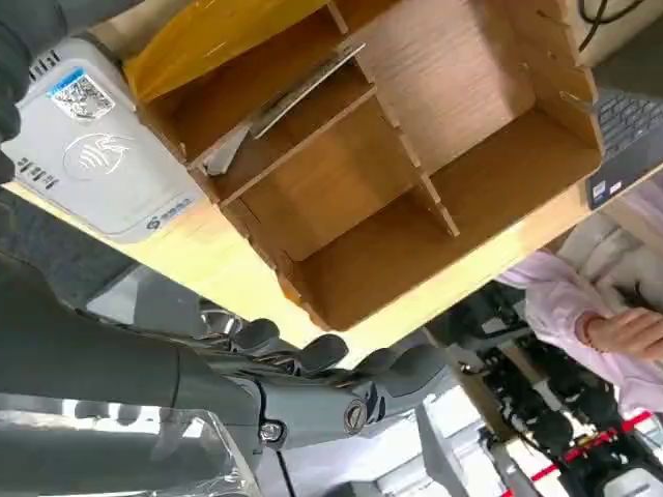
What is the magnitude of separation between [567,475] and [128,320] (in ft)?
5.407

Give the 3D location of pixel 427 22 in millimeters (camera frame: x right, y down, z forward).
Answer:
(54, -127, 254)

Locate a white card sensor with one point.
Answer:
(99, 154)

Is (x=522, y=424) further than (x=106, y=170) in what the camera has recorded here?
Yes

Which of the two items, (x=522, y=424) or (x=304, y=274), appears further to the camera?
(x=522, y=424)

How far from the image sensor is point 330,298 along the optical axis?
29.0 centimetres

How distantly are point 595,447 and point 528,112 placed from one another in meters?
1.793

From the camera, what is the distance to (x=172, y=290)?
1409mm

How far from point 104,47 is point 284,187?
0.123 m

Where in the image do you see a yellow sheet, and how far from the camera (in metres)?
(203, 42), 0.205 metres

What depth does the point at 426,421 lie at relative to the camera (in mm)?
3440

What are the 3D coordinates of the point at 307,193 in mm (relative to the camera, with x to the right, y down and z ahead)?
(-16, -35, 288)

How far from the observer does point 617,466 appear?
155.4 centimetres

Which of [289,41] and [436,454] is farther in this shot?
[436,454]

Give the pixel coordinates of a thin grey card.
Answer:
[290, 98]

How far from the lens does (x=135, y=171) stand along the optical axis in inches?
10.49

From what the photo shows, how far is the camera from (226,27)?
7.96 inches

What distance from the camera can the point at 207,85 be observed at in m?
0.238

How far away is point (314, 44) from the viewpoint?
0.213 m

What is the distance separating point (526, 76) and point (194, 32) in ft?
0.666
